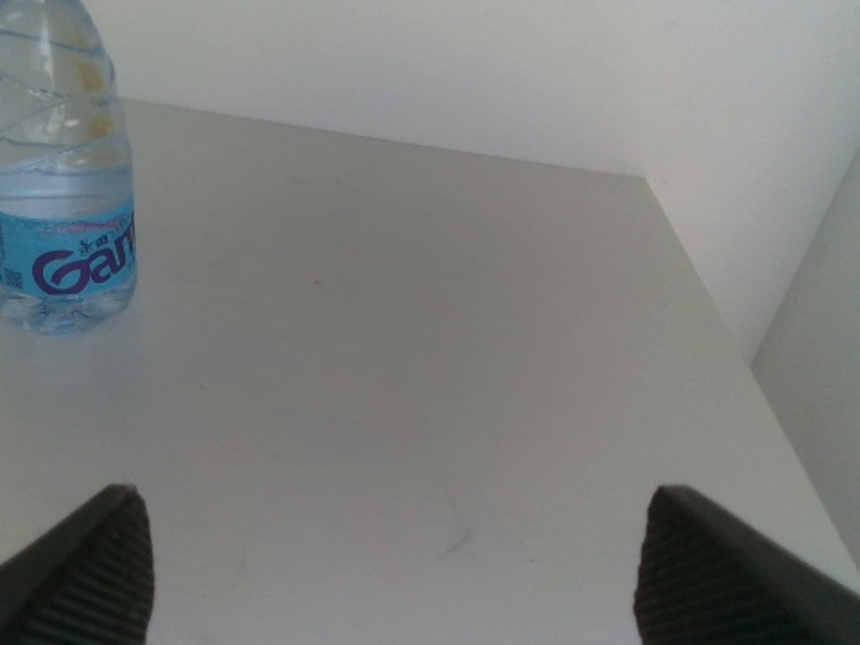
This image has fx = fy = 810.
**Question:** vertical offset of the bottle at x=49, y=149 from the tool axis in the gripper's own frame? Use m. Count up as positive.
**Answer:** +0.027

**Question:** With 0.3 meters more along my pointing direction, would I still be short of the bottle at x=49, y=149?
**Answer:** no

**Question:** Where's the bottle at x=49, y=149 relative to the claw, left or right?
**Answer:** left

